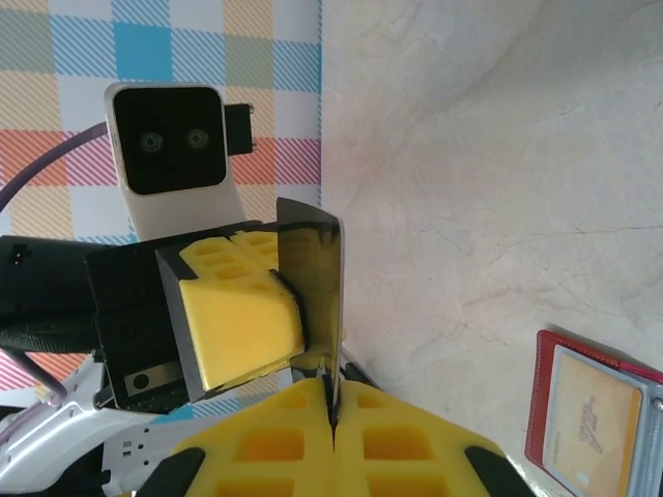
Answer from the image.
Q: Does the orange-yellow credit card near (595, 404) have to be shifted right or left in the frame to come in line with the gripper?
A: left
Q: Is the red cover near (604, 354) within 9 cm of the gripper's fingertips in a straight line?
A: no
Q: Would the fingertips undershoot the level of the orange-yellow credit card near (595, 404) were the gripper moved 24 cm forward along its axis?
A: no
